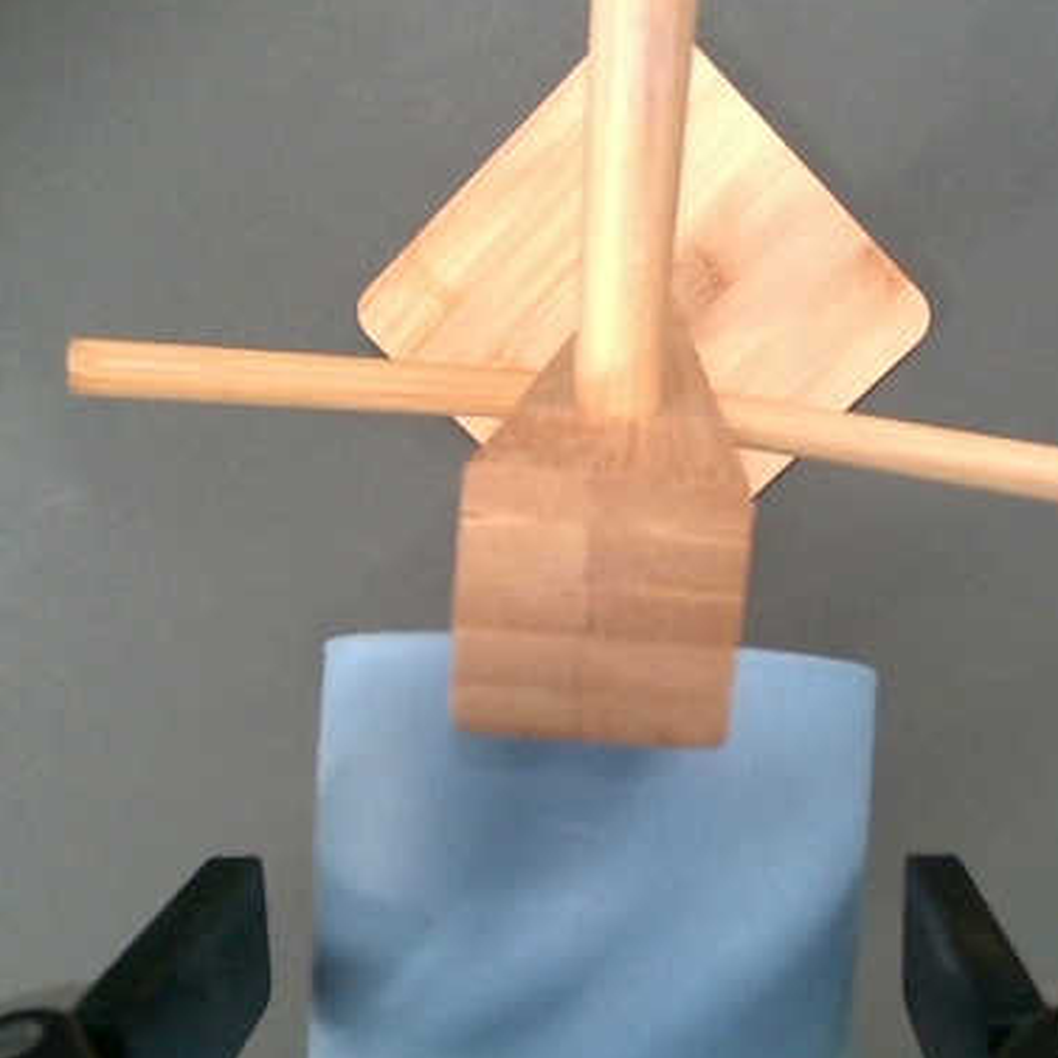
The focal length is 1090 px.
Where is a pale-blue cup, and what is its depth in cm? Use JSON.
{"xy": [586, 944], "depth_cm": 12.4}
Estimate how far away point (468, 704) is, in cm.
9.6
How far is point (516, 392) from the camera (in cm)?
20.1
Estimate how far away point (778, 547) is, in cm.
44.8
